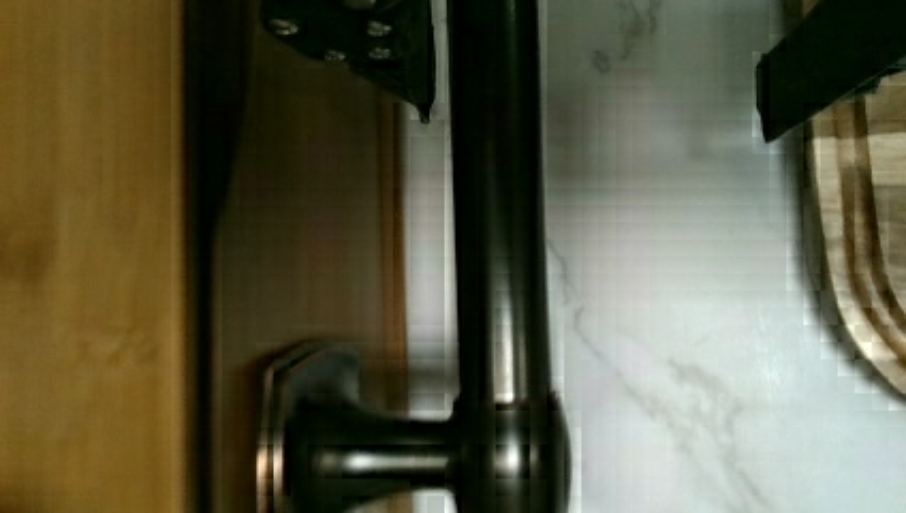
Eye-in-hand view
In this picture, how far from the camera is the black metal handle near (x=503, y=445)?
14.4cm.
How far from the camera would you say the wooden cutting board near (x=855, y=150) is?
19.4cm.
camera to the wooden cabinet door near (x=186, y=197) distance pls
11.7cm.
